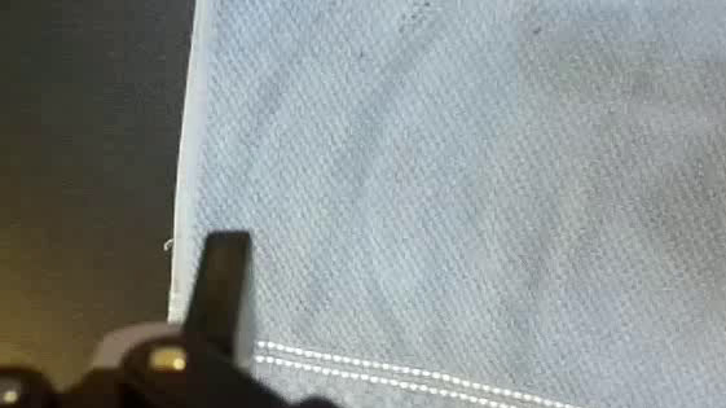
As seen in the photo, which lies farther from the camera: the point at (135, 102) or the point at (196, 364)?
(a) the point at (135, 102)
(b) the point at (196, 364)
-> (a) the point at (135, 102)
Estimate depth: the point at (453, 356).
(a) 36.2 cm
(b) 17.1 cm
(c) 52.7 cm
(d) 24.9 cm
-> (c) 52.7 cm
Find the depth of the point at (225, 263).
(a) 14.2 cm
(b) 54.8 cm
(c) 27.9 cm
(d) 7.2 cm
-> (a) 14.2 cm
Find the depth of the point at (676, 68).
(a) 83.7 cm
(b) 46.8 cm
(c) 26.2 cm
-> (b) 46.8 cm
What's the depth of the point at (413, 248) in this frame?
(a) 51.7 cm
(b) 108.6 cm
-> (a) 51.7 cm
